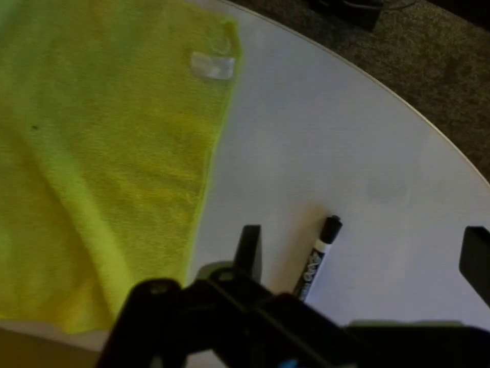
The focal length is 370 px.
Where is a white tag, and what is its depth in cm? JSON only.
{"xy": [212, 67], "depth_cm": 34.1}
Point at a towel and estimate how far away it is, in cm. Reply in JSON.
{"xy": [94, 111], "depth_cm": 35.1}
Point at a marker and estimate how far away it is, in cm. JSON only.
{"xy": [332, 225], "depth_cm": 38.6}
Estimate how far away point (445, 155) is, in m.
0.372
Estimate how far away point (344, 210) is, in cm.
38.8
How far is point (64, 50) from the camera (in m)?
0.336
